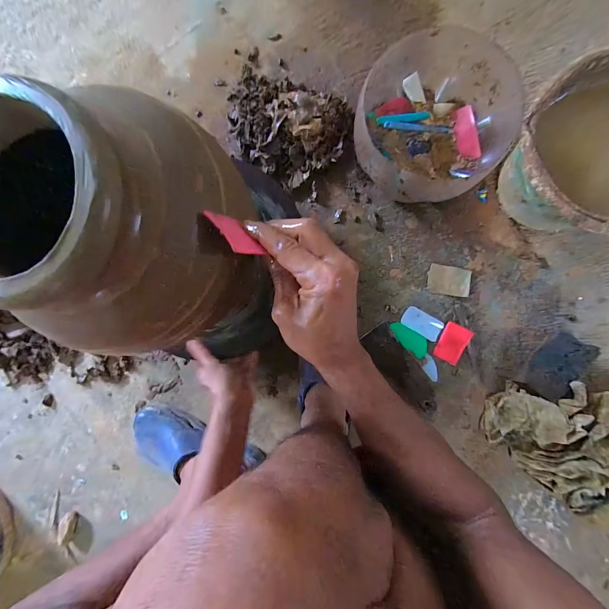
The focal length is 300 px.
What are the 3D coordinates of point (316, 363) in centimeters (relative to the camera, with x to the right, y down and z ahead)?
(1.1, 5.2, 26.2)

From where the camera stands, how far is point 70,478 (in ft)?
1.970

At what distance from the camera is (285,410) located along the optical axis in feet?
1.902

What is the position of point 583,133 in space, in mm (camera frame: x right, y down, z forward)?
(455, -280, 482)

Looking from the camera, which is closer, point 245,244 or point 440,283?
point 245,244

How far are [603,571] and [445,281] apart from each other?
59.1 cm

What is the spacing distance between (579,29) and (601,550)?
0.991 m

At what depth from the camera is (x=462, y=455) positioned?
0.561m

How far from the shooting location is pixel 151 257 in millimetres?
222

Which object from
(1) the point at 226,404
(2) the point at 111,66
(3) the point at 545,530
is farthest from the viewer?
(2) the point at 111,66

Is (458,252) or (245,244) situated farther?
(458,252)

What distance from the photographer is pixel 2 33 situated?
1.983 ft

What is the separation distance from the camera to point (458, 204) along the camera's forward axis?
0.565m

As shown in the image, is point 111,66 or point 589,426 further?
point 111,66

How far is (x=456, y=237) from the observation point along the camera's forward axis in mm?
567

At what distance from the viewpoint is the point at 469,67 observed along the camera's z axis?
49.9 cm

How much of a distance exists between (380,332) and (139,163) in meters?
0.477

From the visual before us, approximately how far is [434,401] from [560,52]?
71.0 centimetres

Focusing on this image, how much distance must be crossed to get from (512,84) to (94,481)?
3.421 feet

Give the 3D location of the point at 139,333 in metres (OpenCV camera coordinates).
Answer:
(-0.140, 0.025, 0.251)

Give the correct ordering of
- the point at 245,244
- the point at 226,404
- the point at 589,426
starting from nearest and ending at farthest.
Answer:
the point at 245,244 → the point at 226,404 → the point at 589,426

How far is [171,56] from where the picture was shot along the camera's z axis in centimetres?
59.2

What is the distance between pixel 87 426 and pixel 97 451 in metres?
0.055
